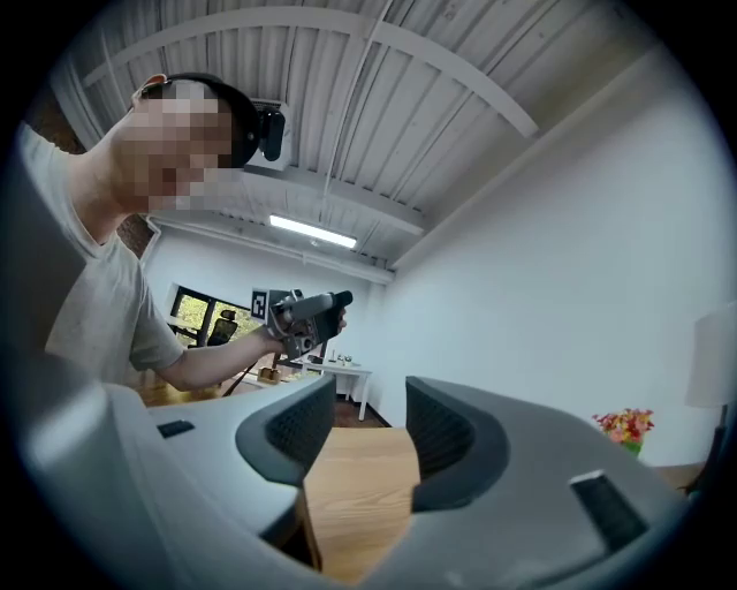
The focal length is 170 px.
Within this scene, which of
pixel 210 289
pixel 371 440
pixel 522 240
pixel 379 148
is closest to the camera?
pixel 371 440

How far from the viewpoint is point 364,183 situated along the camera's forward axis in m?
2.053

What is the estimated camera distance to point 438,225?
200.0cm

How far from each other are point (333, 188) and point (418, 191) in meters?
1.093

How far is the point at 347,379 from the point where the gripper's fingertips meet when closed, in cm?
380.7

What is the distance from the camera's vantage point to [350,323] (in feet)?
12.082

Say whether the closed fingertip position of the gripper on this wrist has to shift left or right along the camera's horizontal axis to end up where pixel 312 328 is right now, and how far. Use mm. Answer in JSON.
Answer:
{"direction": "left", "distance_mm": 100}

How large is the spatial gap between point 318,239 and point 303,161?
1.176m

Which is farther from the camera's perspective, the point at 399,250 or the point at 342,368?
the point at 399,250

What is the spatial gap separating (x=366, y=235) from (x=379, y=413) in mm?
3033

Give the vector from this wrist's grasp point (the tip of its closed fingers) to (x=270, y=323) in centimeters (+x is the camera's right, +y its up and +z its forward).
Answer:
(-18.5, -0.9, 19.5)

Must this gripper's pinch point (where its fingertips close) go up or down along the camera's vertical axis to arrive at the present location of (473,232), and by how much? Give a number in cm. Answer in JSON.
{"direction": "up", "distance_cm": 63.8}

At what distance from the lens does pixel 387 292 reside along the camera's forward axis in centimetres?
340.4

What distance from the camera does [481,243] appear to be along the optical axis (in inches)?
55.44

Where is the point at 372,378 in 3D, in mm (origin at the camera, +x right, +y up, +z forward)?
(37, -1622, 3001)

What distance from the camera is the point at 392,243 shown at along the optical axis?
3.179 m

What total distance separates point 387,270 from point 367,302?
82.3cm

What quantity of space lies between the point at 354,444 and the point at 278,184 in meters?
2.592

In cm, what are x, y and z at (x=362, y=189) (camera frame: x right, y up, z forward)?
(-11.1, 135.0, 211.2)

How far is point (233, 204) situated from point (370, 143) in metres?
2.827

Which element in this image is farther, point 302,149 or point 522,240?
point 302,149

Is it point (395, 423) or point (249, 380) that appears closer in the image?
point (395, 423)

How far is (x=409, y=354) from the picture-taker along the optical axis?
7.015ft

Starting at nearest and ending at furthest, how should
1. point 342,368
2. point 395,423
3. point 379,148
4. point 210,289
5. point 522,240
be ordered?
point 522,240, point 379,148, point 395,423, point 342,368, point 210,289

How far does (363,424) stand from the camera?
2.155 metres

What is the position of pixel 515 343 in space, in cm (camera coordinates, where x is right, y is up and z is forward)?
(96.7, -35.5, 93.2)

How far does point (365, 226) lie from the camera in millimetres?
2864
